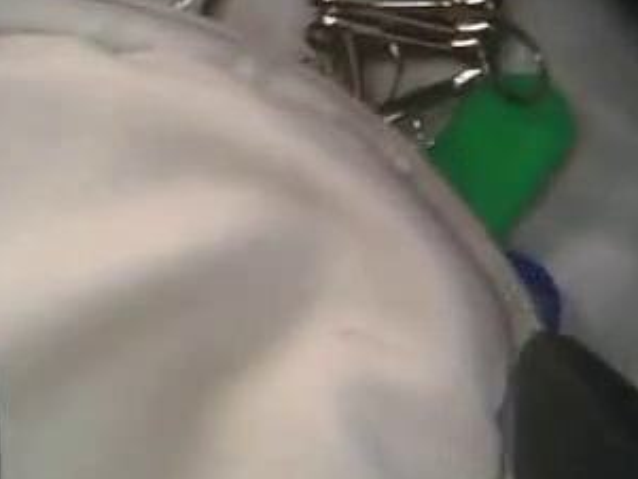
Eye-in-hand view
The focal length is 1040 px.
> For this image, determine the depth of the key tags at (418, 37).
about 202mm
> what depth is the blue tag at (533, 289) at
about 204mm
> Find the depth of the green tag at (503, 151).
about 205mm
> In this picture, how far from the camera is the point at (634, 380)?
about 214mm
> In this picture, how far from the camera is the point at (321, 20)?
about 199mm
